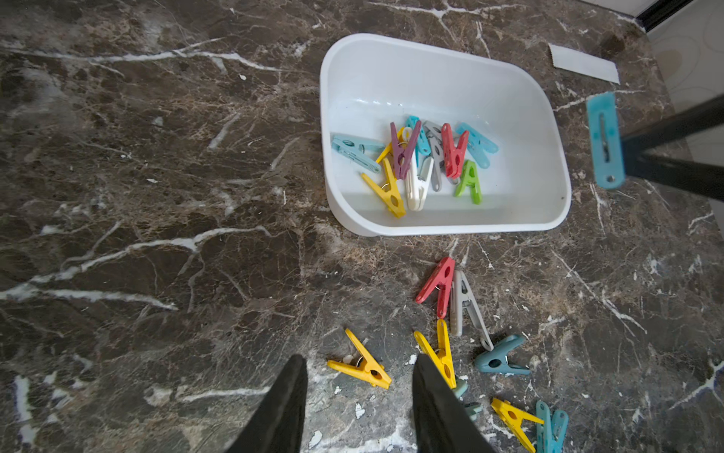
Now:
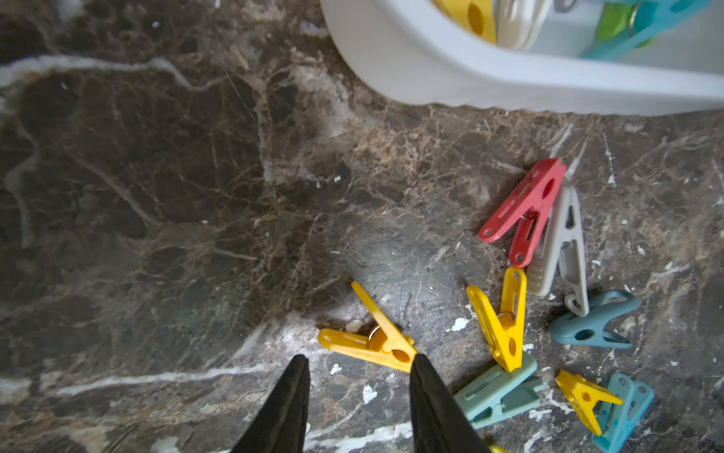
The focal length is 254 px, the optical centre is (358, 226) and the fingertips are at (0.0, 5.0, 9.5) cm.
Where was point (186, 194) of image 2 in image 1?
[263, 284]
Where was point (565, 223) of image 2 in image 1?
[461, 290]
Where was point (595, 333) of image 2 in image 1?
[502, 362]
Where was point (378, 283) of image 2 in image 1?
[360, 331]
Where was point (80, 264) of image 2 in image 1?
[210, 321]
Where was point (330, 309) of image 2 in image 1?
[333, 348]
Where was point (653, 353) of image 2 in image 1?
[563, 386]
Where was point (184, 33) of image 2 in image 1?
[270, 215]
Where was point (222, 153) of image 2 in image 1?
[282, 263]
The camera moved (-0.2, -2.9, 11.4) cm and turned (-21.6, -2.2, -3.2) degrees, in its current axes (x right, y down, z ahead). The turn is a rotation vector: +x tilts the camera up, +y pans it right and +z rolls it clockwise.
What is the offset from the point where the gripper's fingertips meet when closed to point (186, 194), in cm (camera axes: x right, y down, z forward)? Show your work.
Same point in image 1: (263, 284)
Lens distortion: small
With the camera's turn undone = (263, 284) rotated by (21.6, 2.2, 3.2) degrees = (275, 182)
Disparity in x = 275 - 186 = 89 px
Pixels from centre = 275 - 358 = -83 px
Depth = (focal length * move right - pixels from centre * move ahead) / disparity = (254 * (-0.2) - (-83) * 11.4) / 89 = (-50.8 - (-946.2)) / 89 = 895.4 / 89 = 10.1 cm
Right of the camera = (x - centre x) * depth / focal length = (186 - 358) * 10.1 / 254 = -6.8 cm
Down from the camera = (y - centre y) * depth / focal length = (194 - 226) * 10.1 / 254 = -1.3 cm
From the fingertips = (right, down, depth) - fingertips = (-6.8, -1.3, 10.1) - (0.0, 5.0, 9.5) = (-6.8, -6.3, 0.6) cm
Between the fingers? no
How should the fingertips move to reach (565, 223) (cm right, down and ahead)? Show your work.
Same point in image 1: (461, 290)
Lens distortion: small
With the camera's turn undone = (461, 290) rotated by (21.6, 2.2, 3.2) degrees = (469, 199)
Disparity in x = 469 - 565 = -96 px
Pixels from centre = 469 - 358 = 111 px
Depth = (focal length * move right - pixels from centre * move ahead) / disparity = (254 * (-0.2) - 111 * 11.4) / (-96) = (-50.8 - 1265.4) / (-96) = -1316.2 / (-96) = 13.7 cm
Right of the camera = (x - centre x) * depth / focal length = (565 - 358) * 13.7 / 254 = 11.2 cm
Down from the camera = (y - centre y) * depth / focal length = (223 - 226) * 13.7 / 254 = -0.2 cm
From the fingertips = (right, down, depth) - fingertips = (11.2, -0.2, 13.7) - (0.0, 5.0, 9.5) = (11.2, -5.2, 4.2) cm
Between the fingers? no
